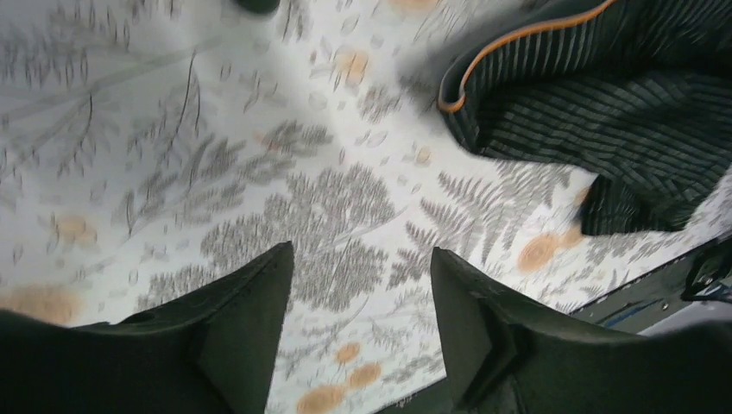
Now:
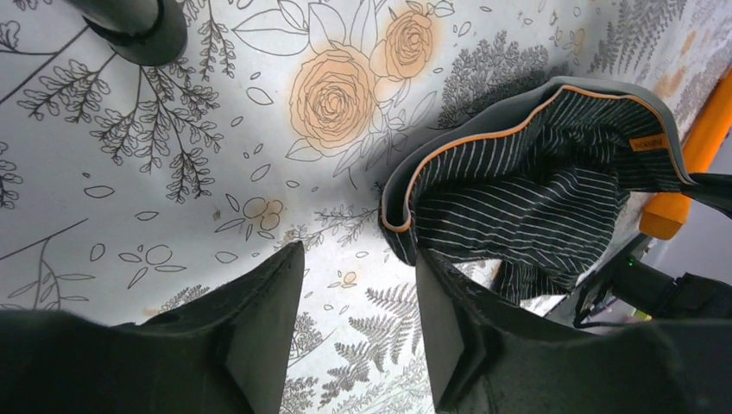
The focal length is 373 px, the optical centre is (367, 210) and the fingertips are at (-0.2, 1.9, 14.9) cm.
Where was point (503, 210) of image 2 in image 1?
[577, 106]
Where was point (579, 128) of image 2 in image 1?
[696, 25]
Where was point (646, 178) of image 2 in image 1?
out of view
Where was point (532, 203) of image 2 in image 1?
[615, 102]
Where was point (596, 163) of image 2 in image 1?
[720, 70]
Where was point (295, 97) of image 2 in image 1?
out of view
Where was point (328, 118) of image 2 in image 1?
out of view
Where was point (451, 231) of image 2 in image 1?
[514, 124]
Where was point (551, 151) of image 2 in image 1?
[650, 51]
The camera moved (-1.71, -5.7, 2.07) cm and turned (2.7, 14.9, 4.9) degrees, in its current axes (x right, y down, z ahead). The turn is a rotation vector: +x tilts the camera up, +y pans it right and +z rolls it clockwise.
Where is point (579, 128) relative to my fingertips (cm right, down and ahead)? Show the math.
Match in image 1: (696, 25)
Lens distortion: small
Without the rotation = (696, 25) rotated by (-2.7, -14.9, -4.9) degrees = (536, 54)
Disparity in y = 54 - 128 = -74 px
Pixels from centre = 54 - 210 = -156 px
Depth = (focal length * move down - pixels from centre * move ahead) / disparity = (373 * (-5.7) - (-156) * 2.07) / (-74) = (-2126.1 - (-322.92)) / (-74) = -1803.18 / (-74) = 24.4 cm
Right of the camera ~ 14.0 cm
Down from the camera ~ -5.5 cm
Offset = (right, down, depth) - fingertips = (14.0, -5.5, 24.4) - (-0.2, 1.9, 14.9) = (14.2, -7.4, 9.5) cm
Is that point where the fingertips would close? no
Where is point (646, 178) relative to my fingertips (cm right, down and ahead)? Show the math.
Match in image 1: out of view, so can't triangulate
Estimated depth ~ 27.3 cm
Right of the camera ~ 20.8 cm
Down from the camera ~ -2.4 cm
Offset = (right, down, depth) - fingertips = (20.8, -2.4, 27.3) - (-0.2, 1.9, 14.9) = (21.0, -4.3, 12.4) cm
Is that point where the fingertips would close? no
